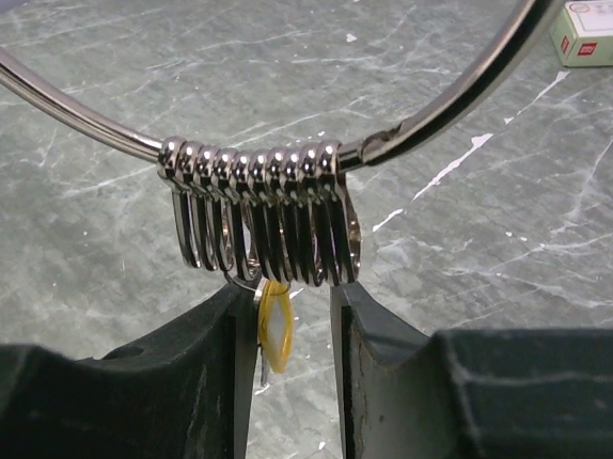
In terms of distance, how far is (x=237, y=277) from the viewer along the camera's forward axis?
0.125m

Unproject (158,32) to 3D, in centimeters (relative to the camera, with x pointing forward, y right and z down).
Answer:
(45.8, -16.3, -21.7)

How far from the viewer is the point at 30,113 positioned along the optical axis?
1.329ft

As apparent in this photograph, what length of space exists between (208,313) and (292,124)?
0.986ft

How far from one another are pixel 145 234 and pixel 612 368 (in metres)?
0.332

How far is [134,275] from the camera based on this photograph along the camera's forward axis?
0.311m

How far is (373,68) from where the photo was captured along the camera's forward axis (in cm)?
40.7

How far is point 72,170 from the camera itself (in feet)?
1.202

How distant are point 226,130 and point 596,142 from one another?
0.318 m

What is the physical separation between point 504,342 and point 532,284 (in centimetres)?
29.2

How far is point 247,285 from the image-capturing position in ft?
0.395

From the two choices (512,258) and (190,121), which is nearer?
(512,258)

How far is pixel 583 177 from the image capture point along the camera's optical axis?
0.330m

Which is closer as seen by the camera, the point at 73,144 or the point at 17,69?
the point at 17,69

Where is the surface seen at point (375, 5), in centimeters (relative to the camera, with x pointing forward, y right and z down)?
(45.9, 7.6, -24.8)

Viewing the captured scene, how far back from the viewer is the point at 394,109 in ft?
1.243

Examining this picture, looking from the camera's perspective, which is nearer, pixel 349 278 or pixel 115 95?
pixel 349 278

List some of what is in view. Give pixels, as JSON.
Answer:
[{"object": "keyring", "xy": [59, 105]}]
